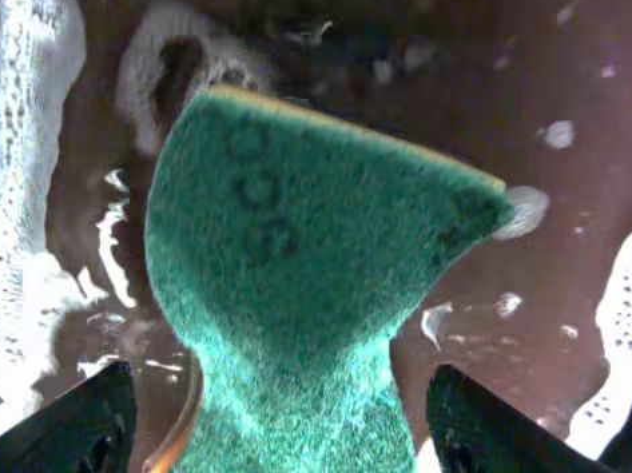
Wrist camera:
Distance from the fingertips to the green sponge at <316, 218>: 1.6 inches.
